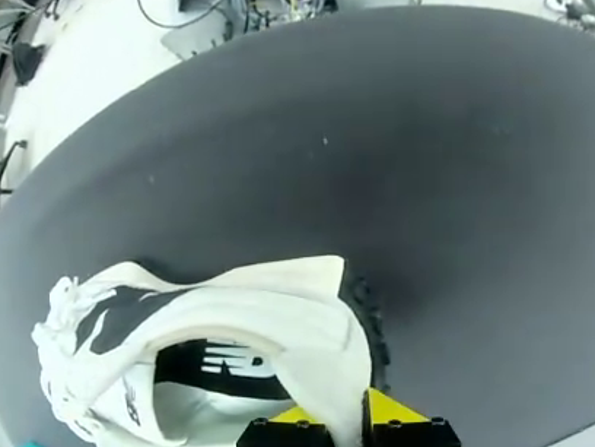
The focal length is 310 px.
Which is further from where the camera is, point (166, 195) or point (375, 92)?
point (166, 195)

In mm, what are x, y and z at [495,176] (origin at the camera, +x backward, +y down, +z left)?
(-175, -37, -129)

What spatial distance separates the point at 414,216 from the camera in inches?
7.30

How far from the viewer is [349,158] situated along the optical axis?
0.196 m

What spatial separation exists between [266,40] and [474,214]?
0.204 m

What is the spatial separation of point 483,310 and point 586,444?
178mm

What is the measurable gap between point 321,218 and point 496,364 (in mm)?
160

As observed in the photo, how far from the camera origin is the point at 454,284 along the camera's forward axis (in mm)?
177

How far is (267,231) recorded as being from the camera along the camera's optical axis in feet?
0.673

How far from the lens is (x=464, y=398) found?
0.553 feet

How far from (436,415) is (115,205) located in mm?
308

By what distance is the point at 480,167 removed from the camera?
0.177m

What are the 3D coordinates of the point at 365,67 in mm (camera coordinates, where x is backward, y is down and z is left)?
(-198, -113, -43)

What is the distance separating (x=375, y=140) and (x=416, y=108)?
38 millimetres

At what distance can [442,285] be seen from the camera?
0.179 m

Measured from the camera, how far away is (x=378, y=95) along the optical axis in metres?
0.195

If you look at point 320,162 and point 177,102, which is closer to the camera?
point 320,162

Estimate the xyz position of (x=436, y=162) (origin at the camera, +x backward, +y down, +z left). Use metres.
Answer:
(-0.184, -0.042, -0.088)

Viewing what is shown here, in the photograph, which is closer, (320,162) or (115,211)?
(320,162)

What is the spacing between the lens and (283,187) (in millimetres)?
205

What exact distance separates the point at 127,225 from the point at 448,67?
0.905 ft
